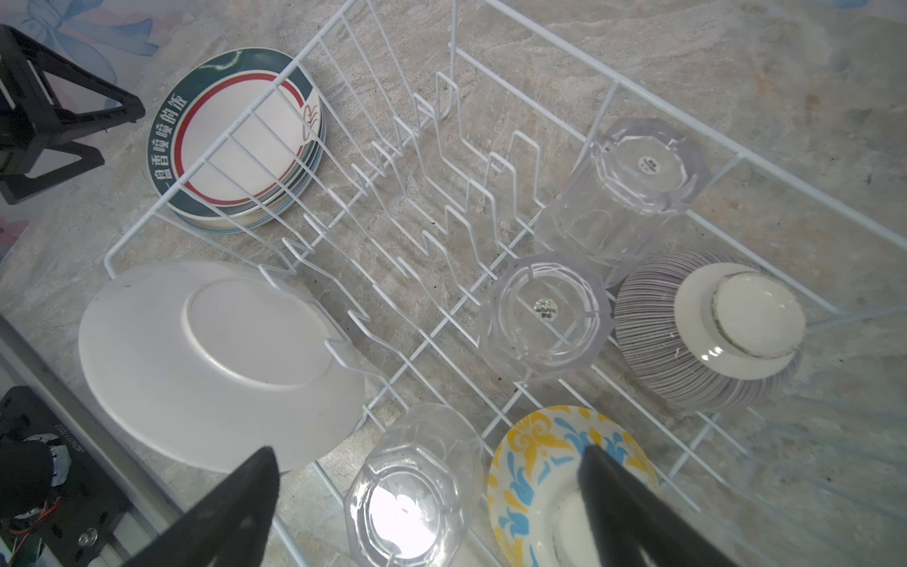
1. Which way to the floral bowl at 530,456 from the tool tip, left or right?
right
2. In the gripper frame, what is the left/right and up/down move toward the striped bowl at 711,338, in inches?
6.9 to the right, 1.1 down
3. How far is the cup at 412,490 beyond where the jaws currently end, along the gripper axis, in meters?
0.042
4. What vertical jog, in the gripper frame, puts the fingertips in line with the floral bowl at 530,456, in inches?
4.0 down
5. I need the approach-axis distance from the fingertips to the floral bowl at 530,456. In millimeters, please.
76
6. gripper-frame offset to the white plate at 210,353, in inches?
4.8 to the left, 1.1 down, 3.3 forward
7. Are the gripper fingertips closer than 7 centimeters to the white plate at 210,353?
no
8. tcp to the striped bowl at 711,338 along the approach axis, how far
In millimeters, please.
97
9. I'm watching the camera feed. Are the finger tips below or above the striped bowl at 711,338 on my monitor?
below
